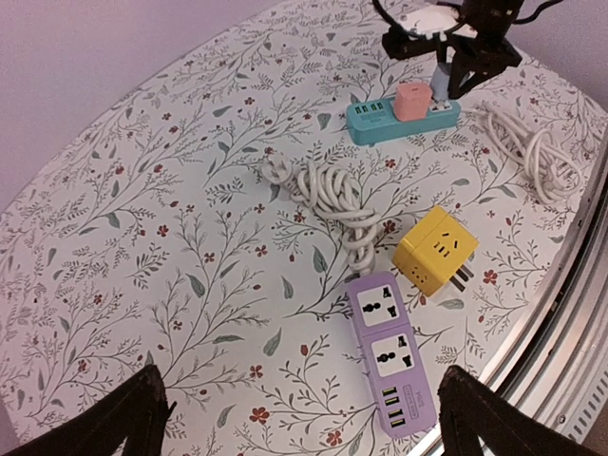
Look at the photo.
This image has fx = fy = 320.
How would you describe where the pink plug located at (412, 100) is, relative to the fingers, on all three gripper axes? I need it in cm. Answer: right: 13.1 centimeters, then up: 7.2 centimeters, then forward: 31.9 centimeters
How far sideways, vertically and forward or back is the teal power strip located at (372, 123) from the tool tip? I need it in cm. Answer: right: 8.8 centimeters, then up: 3.7 centimeters, then forward: 34.2 centimeters
